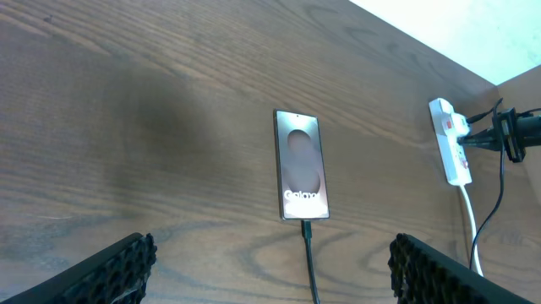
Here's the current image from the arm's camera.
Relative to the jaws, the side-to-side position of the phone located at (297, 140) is 4 cm right.
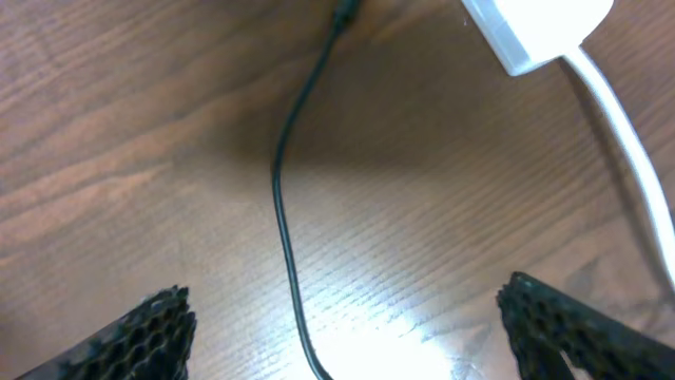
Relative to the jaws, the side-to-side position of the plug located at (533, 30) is 11 cm right.
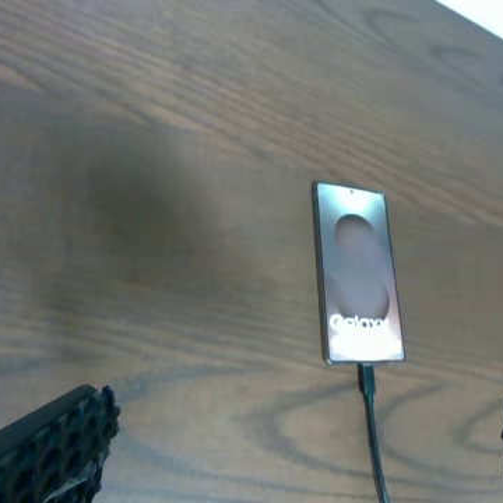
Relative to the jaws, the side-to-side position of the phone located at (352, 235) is 4 cm right.
